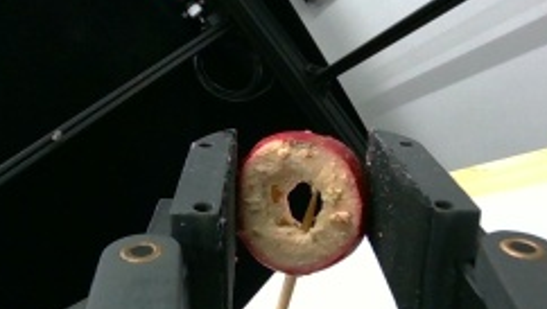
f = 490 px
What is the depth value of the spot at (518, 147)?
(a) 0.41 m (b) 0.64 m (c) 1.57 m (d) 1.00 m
(c) 1.57 m

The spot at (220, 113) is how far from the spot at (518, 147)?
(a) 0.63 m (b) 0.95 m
(b) 0.95 m

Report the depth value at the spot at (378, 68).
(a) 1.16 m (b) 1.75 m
(b) 1.75 m

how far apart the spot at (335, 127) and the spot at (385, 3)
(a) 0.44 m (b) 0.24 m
(a) 0.44 m

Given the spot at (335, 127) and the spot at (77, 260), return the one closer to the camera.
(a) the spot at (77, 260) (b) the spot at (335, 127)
(a) the spot at (77, 260)

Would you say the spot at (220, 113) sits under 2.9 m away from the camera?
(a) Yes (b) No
(a) Yes

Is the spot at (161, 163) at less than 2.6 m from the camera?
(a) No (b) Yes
(b) Yes

